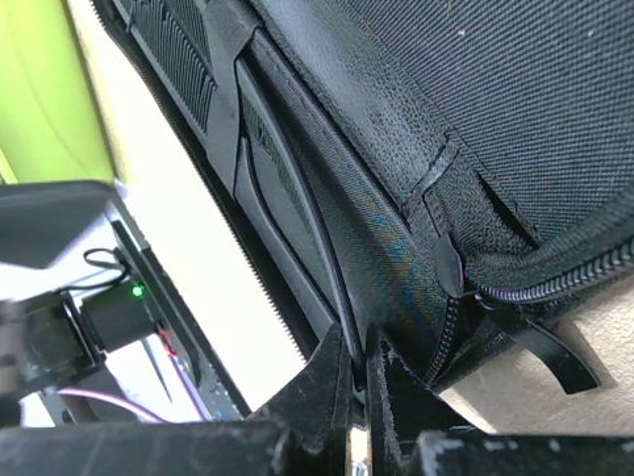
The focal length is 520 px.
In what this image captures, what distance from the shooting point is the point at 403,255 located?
0.387ft

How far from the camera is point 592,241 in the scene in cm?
7.1

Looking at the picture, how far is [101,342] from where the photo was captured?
1.669 feet

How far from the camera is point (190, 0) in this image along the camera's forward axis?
16.2 centimetres

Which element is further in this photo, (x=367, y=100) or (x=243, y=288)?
(x=243, y=288)

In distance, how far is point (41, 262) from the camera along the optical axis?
232 millimetres

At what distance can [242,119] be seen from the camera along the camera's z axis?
16.4cm

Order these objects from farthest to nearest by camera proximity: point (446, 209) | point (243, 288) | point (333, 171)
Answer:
point (243, 288) → point (333, 171) → point (446, 209)

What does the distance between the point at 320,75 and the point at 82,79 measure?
343 millimetres

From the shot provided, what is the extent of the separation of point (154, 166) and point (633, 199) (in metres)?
0.30

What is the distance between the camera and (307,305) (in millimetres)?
177

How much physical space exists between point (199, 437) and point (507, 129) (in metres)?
0.07

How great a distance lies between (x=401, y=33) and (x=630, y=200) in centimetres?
5.0

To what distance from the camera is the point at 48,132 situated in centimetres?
41.1

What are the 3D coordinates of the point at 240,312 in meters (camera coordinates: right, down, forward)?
(-0.042, 0.041, 0.289)

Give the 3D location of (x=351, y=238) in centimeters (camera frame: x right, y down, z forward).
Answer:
(0.9, 0.0, 13.7)

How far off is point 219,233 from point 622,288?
0.21 metres

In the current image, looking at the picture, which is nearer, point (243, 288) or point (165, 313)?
point (243, 288)

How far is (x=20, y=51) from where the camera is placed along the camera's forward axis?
14.43 inches

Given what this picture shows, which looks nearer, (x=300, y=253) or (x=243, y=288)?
(x=300, y=253)

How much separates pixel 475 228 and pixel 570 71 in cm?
3.4

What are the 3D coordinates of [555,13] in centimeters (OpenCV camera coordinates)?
(3.2, -3.0, 6.8)

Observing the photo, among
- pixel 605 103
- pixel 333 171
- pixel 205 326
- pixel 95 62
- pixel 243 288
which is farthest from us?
pixel 205 326
